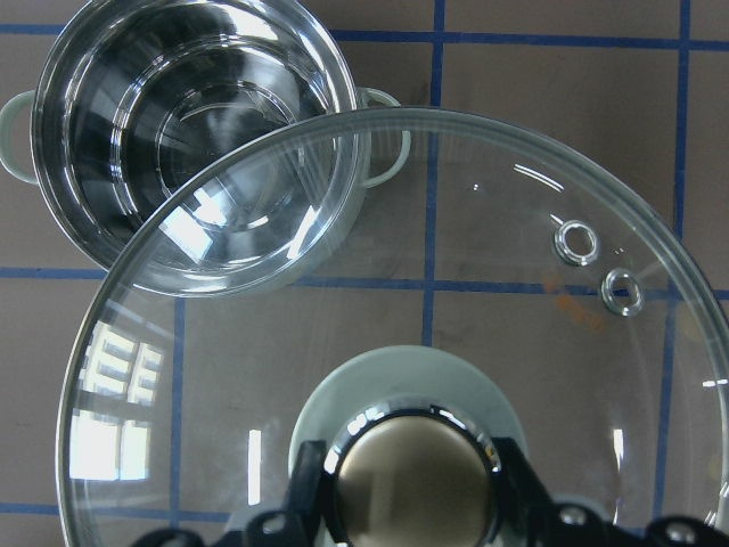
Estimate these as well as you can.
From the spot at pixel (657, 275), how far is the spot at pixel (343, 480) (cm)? Approximately 14.3 centimeters.
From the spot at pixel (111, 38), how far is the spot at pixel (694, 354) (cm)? Approximately 42.6 centimeters.
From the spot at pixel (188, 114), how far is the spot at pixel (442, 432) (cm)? Approximately 41.9 centimeters.
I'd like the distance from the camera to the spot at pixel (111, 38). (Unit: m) Approximately 0.393 meters.
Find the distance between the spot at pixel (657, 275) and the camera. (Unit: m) Approximately 0.199 meters.
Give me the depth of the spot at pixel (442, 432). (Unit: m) Approximately 0.132 meters.
